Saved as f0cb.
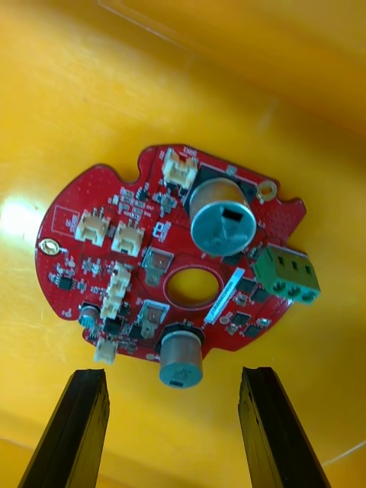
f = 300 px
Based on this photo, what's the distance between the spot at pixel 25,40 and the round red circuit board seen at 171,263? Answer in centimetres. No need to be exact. 8 cm
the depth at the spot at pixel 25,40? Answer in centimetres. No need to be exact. 8 cm
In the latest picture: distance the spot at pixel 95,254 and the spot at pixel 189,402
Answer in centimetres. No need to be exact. 10 cm
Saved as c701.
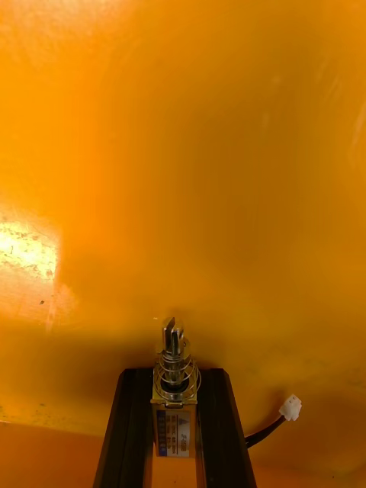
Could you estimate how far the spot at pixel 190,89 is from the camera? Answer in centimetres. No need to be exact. 6 cm
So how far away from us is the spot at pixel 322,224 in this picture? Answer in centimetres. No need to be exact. 7 cm
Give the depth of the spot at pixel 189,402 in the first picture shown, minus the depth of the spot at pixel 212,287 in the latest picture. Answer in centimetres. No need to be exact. 7 cm
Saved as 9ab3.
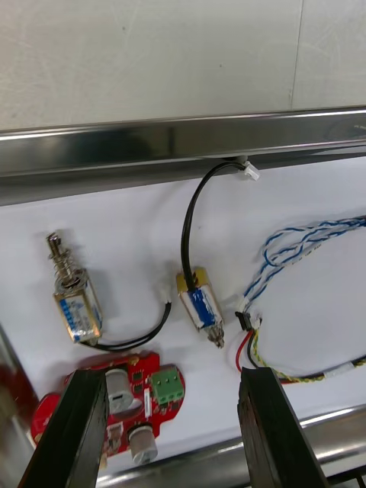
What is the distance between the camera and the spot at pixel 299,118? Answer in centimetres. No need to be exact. 10 cm
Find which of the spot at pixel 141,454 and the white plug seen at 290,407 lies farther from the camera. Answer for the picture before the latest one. the white plug seen at 290,407
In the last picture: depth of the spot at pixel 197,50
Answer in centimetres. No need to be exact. 11 cm
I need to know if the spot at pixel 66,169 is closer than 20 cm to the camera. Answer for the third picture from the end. yep
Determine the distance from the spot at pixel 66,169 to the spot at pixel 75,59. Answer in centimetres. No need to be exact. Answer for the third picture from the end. 3 cm
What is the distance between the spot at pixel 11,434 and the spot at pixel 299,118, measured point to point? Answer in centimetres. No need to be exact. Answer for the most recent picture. 21 cm
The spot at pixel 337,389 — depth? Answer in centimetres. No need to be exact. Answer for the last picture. 24 cm
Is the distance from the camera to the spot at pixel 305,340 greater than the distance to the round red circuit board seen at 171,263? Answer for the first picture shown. yep
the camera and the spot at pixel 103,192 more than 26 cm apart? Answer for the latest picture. nope
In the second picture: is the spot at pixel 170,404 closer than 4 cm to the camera nope
